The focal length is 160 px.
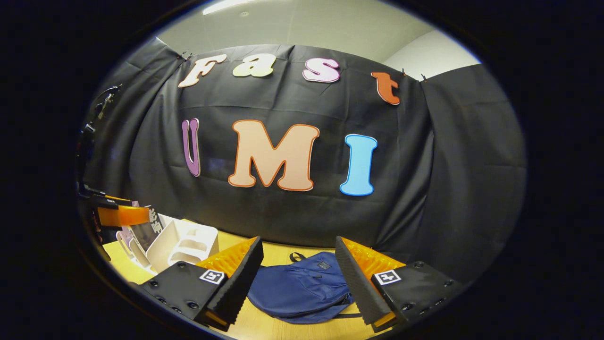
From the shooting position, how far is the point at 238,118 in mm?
627

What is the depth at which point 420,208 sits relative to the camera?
72.8cm

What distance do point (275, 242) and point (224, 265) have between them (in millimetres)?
719

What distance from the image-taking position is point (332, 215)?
0.697 m

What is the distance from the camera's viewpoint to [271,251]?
0.631m

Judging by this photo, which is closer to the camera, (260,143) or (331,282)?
(331,282)

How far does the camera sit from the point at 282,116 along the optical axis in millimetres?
643

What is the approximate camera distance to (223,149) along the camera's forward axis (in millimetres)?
634

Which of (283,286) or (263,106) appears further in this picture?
(263,106)

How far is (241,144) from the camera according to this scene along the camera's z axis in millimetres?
632

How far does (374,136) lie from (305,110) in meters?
0.376

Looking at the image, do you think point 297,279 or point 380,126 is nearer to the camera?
point 297,279

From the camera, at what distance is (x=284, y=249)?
0.670m

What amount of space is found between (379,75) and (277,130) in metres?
0.778

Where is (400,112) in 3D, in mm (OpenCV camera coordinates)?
(587, -417, 699)

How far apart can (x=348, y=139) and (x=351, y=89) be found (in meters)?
0.337

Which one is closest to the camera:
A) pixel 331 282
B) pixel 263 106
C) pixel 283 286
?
pixel 283 286

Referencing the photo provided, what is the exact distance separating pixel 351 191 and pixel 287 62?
870 millimetres

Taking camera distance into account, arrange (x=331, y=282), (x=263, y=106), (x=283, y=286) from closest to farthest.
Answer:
(x=283, y=286)
(x=331, y=282)
(x=263, y=106)

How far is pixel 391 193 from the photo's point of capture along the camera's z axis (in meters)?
0.714

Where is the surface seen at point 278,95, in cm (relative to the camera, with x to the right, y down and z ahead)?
(-11.8, -43.0, 63.7)

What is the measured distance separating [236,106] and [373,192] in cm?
83.5

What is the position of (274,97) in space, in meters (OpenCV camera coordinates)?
(-0.136, -0.419, 0.633)
